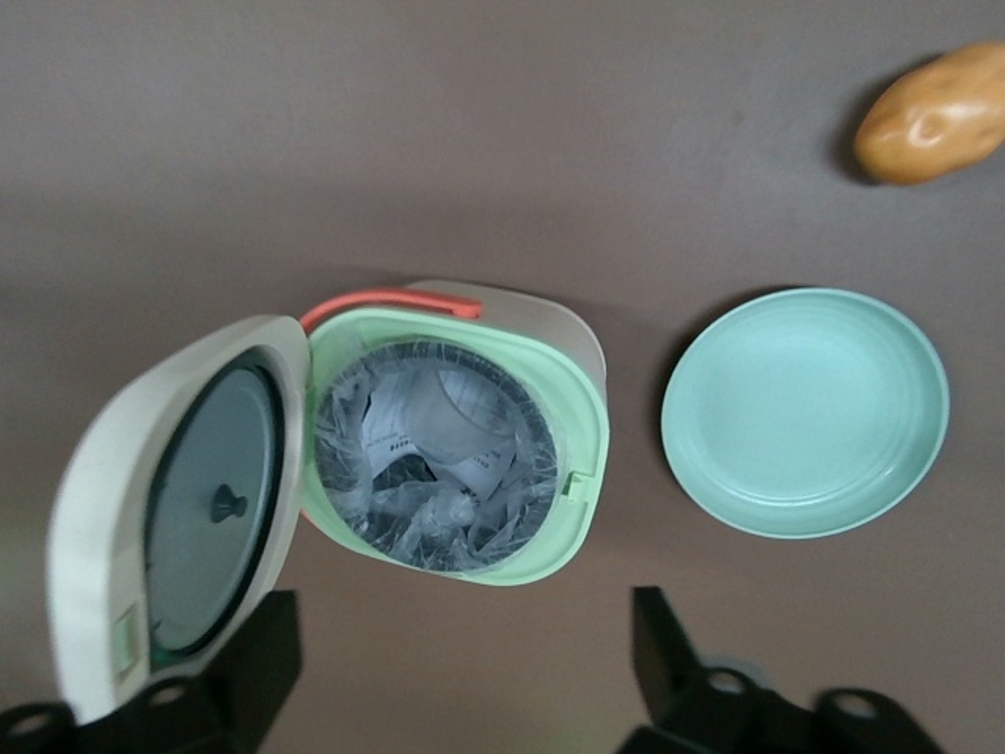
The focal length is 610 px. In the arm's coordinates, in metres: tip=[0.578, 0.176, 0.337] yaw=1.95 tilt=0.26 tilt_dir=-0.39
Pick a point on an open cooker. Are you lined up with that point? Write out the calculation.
Open cooker: pixel (573, 391)
Where the gripper would land: (552, 378)
Error right in the image ~ 0.011 m
Error up in the image ~ -0.008 m
Image right, in the arm's axes = (cos(yaw), sin(yaw)) = (cos(1.95), sin(1.95)) = (-0.370, 0.929)
Image up, in the arm's axes = (-sin(yaw), cos(yaw)) = (-0.929, -0.370)
Move = error right * image right + error up * image up = 0.011 * (-0.370, 0.929) + (-0.008) * (-0.929, -0.370) = (0.003, 0.013) m
Target = tip + move = (0.578, 0.176) + (0.003, 0.013) = (0.581, 0.189) m
Distance to move = sqrt(0.003**2 + 0.013**2) = 0.013 m
Lined up (within 0.02 m)? 0.013 < 0.02, so yes
